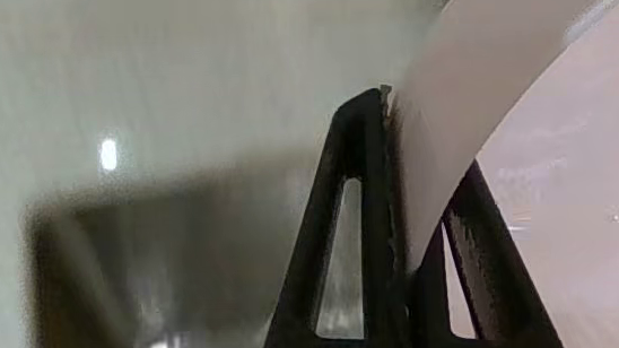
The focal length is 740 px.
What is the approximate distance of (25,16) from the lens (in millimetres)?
432

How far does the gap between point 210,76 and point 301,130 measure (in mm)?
66

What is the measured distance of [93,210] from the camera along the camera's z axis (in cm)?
37.9

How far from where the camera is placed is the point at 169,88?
0.427 m

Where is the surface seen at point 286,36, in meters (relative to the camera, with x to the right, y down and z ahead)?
(-0.014, -0.086, 0.459)

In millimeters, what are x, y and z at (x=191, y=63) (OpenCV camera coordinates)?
(-71, -66, 439)

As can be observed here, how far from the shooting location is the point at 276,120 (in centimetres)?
42.1

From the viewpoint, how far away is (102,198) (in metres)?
0.383

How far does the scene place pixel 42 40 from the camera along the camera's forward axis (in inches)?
17.12

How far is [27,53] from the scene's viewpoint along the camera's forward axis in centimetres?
43.3

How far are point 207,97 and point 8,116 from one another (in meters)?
0.110

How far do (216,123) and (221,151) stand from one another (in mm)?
20

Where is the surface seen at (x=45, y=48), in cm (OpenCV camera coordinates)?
(-15.7, -7.5, 43.5)

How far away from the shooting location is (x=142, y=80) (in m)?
0.429

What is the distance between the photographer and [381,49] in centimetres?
46.0
